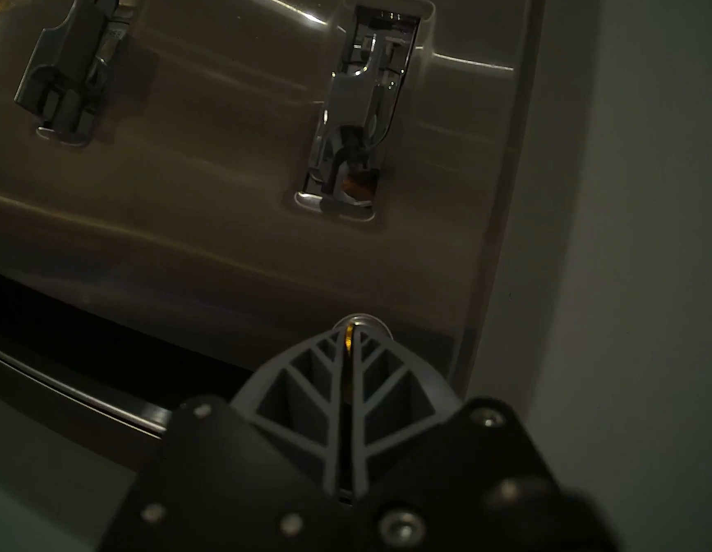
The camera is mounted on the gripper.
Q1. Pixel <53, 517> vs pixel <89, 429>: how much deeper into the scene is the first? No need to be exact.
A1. about 2 inches

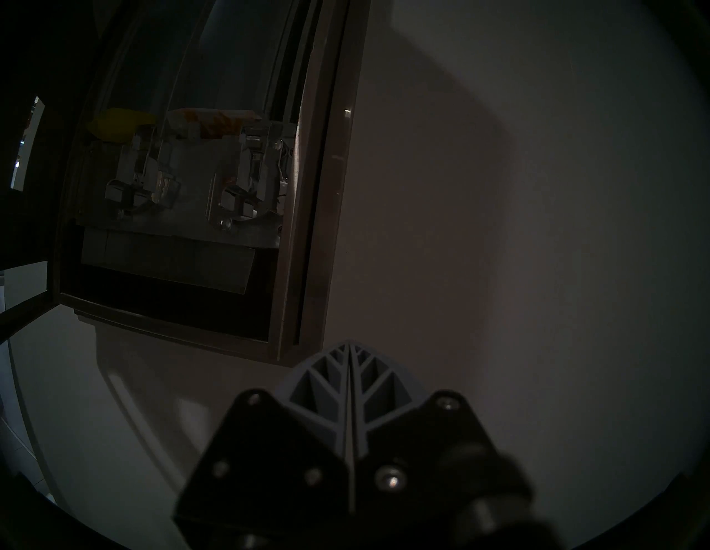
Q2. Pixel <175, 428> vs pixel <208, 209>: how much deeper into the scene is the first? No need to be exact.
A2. about 2 inches

